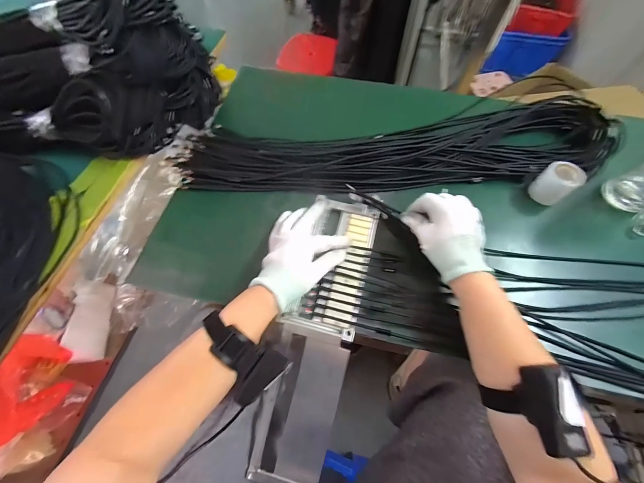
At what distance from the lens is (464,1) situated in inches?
35.70

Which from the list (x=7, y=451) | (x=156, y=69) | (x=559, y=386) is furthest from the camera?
(x=7, y=451)

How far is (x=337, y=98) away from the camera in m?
0.681

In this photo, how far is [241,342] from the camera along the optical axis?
0.304 meters

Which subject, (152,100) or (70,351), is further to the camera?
(70,351)

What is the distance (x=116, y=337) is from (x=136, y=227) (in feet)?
1.084

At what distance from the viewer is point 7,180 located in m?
0.405

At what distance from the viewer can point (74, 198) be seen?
1.418 feet

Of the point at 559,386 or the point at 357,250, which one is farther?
the point at 357,250

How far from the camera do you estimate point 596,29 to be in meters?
1.298

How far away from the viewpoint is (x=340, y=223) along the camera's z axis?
429 millimetres

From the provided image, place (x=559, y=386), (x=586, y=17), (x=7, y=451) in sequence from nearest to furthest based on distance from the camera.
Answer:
(x=559, y=386), (x=7, y=451), (x=586, y=17)

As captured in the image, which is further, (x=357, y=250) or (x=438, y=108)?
(x=438, y=108)

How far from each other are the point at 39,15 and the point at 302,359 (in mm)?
590

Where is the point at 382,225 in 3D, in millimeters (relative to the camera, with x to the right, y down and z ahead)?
(93, -25, 428)

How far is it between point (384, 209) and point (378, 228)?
34 millimetres

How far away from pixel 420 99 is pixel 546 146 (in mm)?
293

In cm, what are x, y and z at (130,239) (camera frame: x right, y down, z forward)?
(-36.9, -0.4, 53.6)

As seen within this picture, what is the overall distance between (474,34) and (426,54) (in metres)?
1.283

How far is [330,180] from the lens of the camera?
44.7 centimetres

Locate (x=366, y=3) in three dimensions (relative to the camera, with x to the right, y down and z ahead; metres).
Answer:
(0.129, -0.687, 0.801)

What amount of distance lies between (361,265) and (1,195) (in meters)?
0.514

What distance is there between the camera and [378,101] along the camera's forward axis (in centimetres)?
68.4
